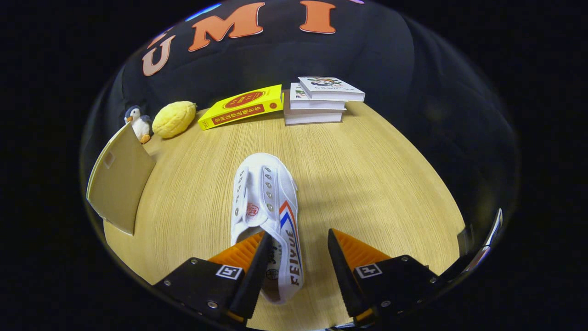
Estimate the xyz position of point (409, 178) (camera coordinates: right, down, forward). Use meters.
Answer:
(0.211, 0.014, 0.228)

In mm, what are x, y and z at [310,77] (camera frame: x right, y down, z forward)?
(45, -414, 470)

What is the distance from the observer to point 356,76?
0.549 metres

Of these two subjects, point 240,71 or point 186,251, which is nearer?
point 186,251

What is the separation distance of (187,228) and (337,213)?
0.785ft

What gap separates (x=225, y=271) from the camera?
62 mm

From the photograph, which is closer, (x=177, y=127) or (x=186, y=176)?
(x=186, y=176)

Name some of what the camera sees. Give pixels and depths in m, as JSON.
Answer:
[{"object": "wood-grain tabletop", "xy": [367, 184], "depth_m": 0.228}, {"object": "white canvas shoe", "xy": [268, 215], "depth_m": 0.134}]

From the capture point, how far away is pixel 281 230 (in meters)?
0.132

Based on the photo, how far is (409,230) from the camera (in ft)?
0.517

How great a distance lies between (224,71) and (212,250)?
2.456 ft

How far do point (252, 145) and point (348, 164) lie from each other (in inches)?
8.41

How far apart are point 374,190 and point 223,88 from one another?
74.7 centimetres

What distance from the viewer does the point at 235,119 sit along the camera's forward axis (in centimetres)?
38.3

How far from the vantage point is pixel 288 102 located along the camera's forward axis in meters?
0.393

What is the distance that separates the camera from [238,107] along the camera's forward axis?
0.355m

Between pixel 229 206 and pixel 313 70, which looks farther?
pixel 313 70

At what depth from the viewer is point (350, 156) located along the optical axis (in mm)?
281
